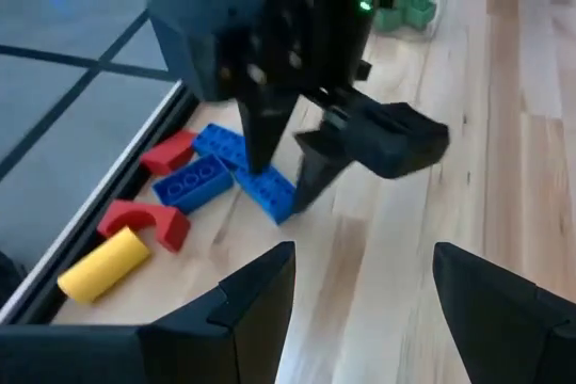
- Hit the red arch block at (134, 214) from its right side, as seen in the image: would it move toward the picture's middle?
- no
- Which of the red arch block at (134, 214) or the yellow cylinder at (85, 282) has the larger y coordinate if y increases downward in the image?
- the yellow cylinder
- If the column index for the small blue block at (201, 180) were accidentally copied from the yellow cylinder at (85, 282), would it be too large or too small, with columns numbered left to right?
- too small
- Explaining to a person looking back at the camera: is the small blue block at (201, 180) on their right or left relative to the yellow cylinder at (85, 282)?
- left
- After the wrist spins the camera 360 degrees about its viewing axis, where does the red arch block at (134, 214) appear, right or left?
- left
